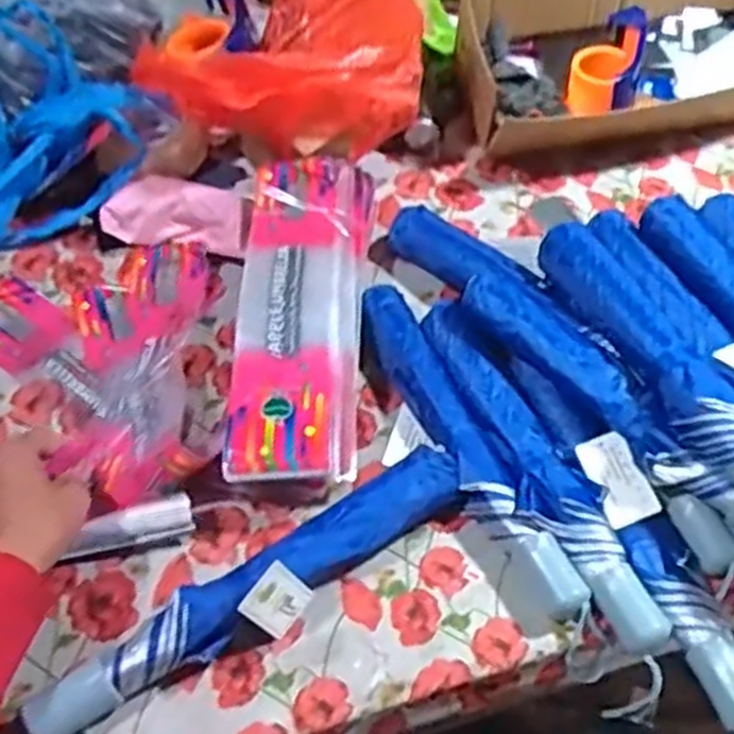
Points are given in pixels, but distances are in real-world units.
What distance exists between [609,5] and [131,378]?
697 mm

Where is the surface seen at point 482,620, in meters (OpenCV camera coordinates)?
(0.087, 0.189, 0.612)

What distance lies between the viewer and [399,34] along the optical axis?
2.770ft

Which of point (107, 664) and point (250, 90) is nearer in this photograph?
point (107, 664)

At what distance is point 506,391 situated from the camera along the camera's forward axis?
2.257 feet

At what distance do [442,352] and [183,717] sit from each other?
13.55 inches

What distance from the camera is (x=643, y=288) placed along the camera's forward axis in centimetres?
68.3

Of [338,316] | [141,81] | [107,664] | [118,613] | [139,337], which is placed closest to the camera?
[107,664]

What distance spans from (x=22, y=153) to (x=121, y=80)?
0.410ft

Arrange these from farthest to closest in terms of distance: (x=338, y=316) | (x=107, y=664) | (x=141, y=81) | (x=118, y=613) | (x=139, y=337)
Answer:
(x=141, y=81) > (x=139, y=337) > (x=338, y=316) > (x=118, y=613) > (x=107, y=664)

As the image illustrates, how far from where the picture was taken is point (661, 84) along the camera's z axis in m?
0.932

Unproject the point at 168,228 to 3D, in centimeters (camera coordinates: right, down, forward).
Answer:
(-19.3, -13.5, 83.4)

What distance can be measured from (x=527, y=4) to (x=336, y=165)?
341mm

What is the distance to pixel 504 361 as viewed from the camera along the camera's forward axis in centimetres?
70.8

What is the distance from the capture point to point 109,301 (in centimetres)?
81.0

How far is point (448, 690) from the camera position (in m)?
0.587

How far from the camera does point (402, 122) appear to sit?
0.867 metres

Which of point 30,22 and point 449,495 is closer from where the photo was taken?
point 449,495

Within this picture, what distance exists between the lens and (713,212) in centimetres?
74.4

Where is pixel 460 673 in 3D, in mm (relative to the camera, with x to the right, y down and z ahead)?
(67, 220, 590)

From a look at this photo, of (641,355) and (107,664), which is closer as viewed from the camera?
(107,664)

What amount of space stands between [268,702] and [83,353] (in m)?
0.366

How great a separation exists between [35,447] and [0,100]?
399 mm
